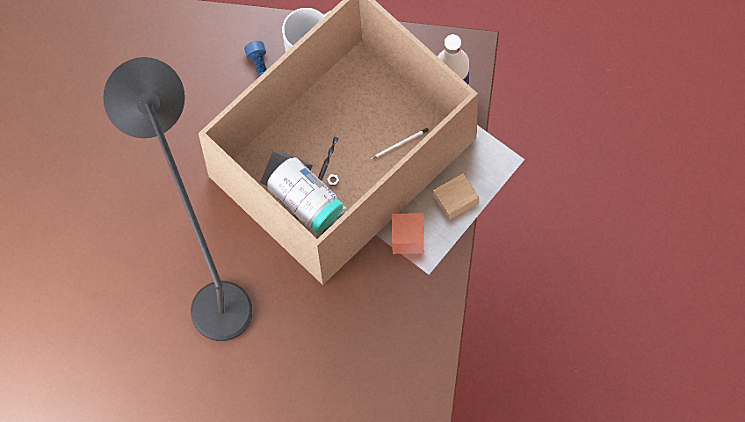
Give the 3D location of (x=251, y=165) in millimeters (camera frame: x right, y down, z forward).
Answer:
(-223, -84, 4991)

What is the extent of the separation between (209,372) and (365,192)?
44.1 cm

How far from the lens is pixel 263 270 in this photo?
4.926 metres

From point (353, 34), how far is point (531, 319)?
2.908 ft

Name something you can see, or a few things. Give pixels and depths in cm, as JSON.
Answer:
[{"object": "jar", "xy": [305, 194], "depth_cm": 473.3}, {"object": "pencil", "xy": [401, 143], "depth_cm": 499.1}]

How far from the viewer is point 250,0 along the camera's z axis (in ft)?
19.240

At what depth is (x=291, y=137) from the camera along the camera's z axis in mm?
5008

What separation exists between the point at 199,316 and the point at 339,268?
269mm

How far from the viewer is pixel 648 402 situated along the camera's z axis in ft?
18.167

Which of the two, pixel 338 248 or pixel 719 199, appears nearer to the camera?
pixel 338 248

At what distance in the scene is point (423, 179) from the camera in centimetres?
492.6

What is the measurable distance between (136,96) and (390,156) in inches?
23.12

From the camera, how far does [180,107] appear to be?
15.408 feet

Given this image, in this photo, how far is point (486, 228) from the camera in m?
5.674

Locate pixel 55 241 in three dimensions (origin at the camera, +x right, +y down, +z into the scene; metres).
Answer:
(-0.581, 0.056, 4.955)

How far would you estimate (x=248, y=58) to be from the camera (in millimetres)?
5054

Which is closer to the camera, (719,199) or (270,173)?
(270,173)

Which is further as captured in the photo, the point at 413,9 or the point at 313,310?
the point at 413,9
